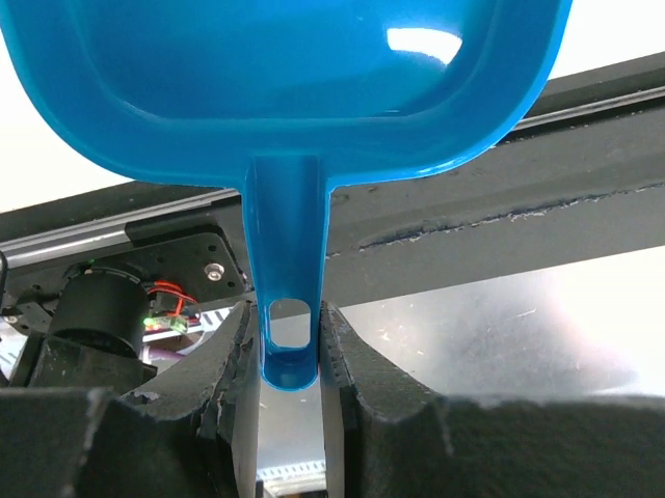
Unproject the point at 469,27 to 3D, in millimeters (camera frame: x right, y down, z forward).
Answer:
(33, -53, 111)

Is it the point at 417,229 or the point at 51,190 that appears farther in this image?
the point at 417,229

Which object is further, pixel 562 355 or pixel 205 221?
pixel 562 355

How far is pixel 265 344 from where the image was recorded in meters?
0.12

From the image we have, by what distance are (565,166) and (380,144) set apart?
24.5cm

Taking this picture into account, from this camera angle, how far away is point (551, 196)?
1.061 feet

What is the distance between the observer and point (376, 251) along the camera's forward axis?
337 mm

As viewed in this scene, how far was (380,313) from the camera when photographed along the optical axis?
1.295ft

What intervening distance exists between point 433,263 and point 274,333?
0.25 metres

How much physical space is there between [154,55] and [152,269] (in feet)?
0.77

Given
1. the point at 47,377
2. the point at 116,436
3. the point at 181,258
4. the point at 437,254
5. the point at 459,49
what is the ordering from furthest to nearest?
the point at 437,254 > the point at 181,258 > the point at 47,377 > the point at 459,49 > the point at 116,436

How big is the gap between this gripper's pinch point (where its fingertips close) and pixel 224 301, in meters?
0.22

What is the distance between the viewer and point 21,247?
0.30m

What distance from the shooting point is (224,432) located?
0.197 ft

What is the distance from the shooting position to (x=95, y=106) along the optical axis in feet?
0.34

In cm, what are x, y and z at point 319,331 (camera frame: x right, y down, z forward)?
(-0.3, 2.3, 12.2)

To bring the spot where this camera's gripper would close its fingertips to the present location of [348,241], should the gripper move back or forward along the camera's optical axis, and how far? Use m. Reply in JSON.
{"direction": "forward", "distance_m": 0.180}

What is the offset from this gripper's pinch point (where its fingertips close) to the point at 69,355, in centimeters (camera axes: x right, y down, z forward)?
(-15.4, 4.5, 12.0)

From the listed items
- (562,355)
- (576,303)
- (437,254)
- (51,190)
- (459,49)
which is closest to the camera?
(459,49)

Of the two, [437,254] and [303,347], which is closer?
[303,347]

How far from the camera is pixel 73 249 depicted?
0.30 metres

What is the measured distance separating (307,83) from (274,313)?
0.204ft

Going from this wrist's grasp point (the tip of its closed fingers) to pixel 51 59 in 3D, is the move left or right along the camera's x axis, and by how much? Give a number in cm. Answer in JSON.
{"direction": "left", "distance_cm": 5.1}

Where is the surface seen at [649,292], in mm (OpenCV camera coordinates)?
(284, 39, 418)

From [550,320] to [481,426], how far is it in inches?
17.56

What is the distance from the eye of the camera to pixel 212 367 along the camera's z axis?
0.277 feet

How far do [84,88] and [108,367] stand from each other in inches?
8.58
